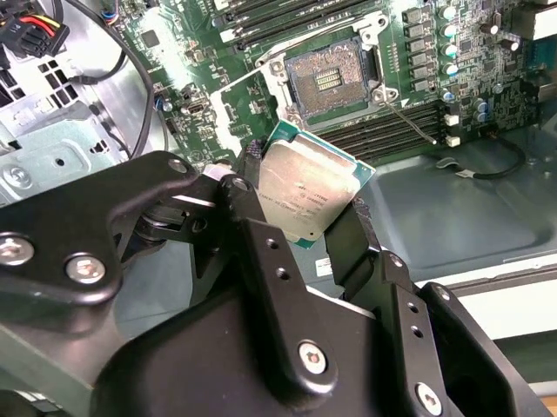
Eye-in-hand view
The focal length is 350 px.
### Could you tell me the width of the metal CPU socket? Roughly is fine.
5 cm

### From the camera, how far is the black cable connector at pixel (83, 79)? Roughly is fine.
29 cm

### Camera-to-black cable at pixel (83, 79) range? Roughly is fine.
29 cm

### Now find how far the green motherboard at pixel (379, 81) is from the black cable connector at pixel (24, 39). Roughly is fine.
24 cm

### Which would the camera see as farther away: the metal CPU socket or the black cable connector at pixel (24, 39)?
the metal CPU socket

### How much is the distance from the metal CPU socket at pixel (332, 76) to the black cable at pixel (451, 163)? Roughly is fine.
12 cm

